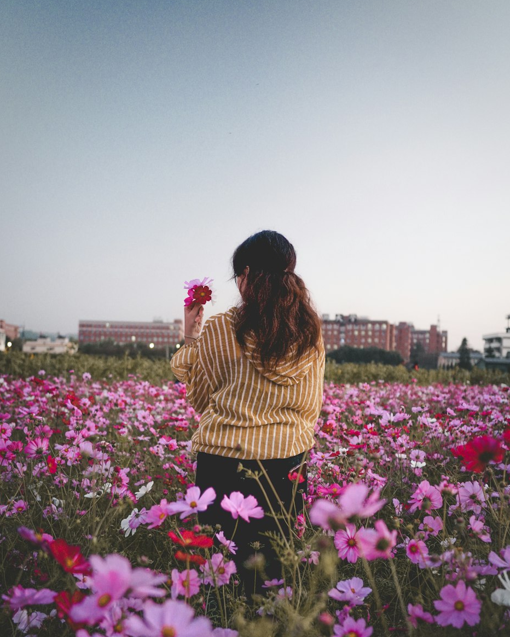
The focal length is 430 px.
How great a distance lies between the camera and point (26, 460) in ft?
8.02

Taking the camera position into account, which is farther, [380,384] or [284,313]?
[380,384]

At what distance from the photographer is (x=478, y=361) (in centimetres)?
2370

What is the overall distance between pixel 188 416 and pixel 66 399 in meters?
1.53

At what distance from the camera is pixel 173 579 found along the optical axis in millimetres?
1055

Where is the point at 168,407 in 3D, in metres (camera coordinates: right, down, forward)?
(-0.97, 1.00, 4.77)

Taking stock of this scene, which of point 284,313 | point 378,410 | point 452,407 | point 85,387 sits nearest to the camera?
point 284,313

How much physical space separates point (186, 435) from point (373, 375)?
7000 millimetres

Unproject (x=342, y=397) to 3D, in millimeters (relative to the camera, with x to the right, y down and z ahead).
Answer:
(1160, 1059, 5670)

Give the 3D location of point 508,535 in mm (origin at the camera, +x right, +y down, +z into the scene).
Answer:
(1035, 888, 1741)

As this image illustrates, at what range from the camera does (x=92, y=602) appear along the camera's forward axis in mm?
634

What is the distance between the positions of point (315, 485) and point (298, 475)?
1.13 meters

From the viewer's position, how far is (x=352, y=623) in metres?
1.05

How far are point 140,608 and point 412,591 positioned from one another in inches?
41.6

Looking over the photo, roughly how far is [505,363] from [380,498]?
21519 millimetres

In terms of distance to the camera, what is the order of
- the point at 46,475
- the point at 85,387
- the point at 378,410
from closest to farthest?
the point at 46,475
the point at 378,410
the point at 85,387

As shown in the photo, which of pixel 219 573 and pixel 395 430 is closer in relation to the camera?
pixel 219 573

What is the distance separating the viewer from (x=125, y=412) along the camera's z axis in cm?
430

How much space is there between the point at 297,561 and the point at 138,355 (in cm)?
945

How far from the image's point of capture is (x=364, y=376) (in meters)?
9.73

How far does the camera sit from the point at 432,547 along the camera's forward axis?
6.21ft

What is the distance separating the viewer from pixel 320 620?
0.78 m

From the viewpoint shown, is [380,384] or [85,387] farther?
[380,384]
